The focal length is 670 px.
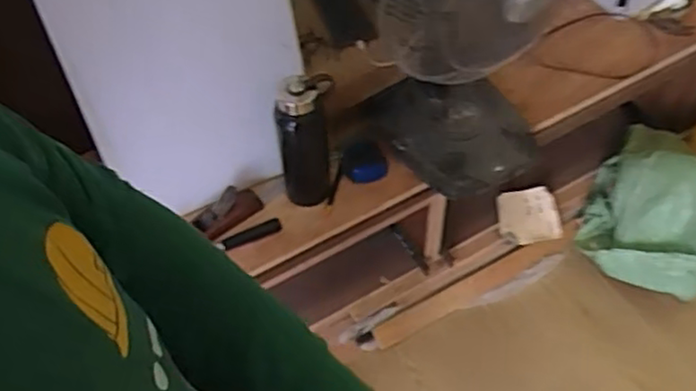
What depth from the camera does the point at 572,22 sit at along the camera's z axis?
4.786 ft

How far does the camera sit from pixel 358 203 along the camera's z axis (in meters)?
1.217

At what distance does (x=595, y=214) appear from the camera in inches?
60.87

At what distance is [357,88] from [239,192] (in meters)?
0.282

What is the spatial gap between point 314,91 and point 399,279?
0.612 m

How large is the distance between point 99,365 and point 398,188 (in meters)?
0.991

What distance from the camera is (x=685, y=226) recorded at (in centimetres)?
136.7

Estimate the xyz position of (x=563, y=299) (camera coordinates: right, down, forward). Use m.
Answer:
(0.493, 0.237, 1.531)

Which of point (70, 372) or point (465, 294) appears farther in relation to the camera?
point (465, 294)

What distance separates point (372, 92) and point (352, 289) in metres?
0.477

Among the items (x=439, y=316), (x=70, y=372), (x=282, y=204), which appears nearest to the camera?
(x=70, y=372)

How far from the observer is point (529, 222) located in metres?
1.578

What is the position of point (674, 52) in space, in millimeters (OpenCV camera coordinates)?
(702, -308, 1442)

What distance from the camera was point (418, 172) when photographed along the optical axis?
1.241 m

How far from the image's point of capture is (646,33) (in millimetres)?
1415

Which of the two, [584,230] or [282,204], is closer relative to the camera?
[282,204]

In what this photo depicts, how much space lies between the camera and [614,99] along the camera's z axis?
54.11 inches

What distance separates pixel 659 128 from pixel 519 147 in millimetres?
616

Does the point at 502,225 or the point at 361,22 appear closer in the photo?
the point at 361,22

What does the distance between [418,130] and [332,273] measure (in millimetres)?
414

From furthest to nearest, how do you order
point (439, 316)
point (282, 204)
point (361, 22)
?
point (439, 316), point (361, 22), point (282, 204)

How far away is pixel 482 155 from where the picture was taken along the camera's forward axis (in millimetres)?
1226

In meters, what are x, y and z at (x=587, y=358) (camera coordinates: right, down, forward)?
(0.522, 0.354, 1.457)
